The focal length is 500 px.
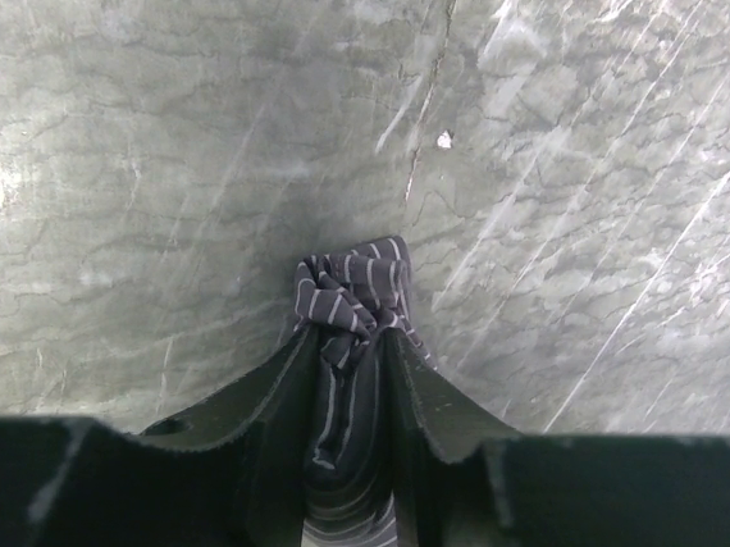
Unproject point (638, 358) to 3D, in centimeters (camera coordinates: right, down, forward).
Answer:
(14.0, 4.3, 25.3)

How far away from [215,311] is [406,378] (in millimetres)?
70

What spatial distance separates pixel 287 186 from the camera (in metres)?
0.140

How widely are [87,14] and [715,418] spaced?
39.3 centimetres

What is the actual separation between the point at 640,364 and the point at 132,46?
0.262 meters

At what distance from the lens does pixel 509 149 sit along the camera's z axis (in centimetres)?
16.5

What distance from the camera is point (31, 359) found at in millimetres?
131

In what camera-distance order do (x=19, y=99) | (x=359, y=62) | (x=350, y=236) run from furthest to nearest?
(x=350, y=236)
(x=359, y=62)
(x=19, y=99)

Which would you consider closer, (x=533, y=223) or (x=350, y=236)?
(x=350, y=236)

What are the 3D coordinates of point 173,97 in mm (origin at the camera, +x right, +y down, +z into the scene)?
(-45, -42, 119)

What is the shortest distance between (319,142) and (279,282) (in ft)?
0.140

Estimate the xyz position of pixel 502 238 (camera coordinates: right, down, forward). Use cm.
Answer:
(5.0, -1.2, 18.0)

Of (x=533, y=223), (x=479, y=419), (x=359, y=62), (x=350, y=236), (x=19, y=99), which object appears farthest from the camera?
(x=533, y=223)

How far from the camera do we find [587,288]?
21.2 centimetres

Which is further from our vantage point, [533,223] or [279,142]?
[533,223]

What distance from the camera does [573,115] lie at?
170mm

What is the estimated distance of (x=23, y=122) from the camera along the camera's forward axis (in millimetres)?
110

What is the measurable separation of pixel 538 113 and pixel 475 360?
97 mm

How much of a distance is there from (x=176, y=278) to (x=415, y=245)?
0.245 feet

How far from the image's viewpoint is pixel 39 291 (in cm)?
12.5

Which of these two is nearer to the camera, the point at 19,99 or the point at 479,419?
the point at 479,419

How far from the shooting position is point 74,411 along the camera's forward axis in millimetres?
142

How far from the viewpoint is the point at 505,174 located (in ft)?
0.554
